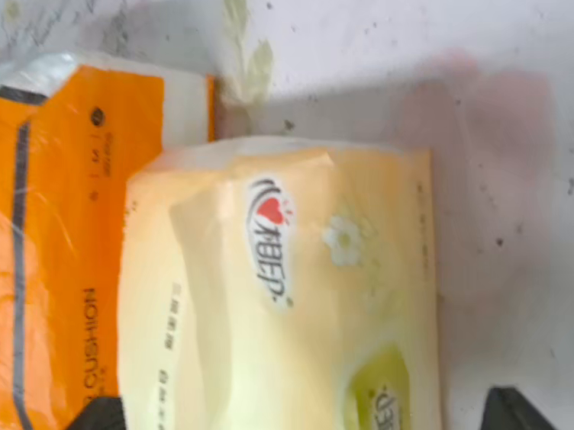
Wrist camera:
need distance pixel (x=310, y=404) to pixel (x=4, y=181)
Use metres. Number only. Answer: 0.116
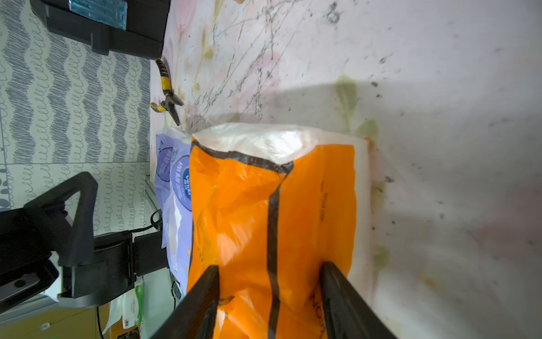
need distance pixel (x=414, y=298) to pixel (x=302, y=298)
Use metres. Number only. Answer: 0.067
